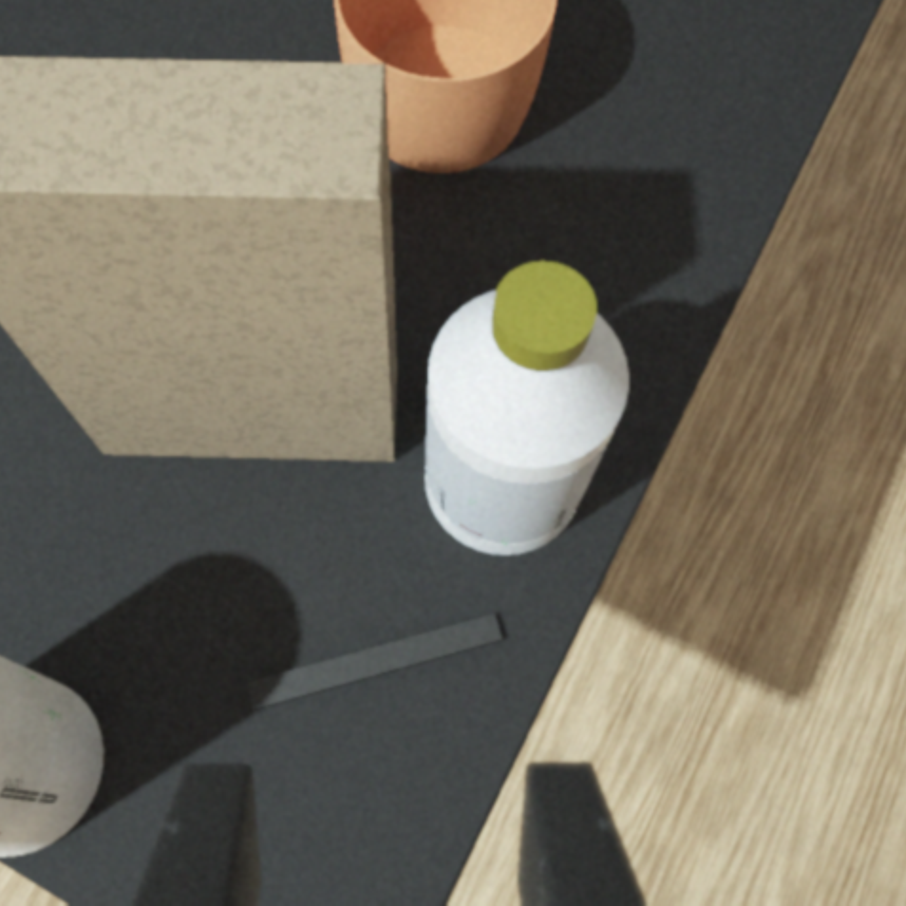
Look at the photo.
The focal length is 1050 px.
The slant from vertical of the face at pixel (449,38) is 90 deg.
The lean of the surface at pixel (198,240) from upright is 0 deg.
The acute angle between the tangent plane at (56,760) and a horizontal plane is 90 deg.
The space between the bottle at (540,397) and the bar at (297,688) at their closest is 2.6 centimetres.
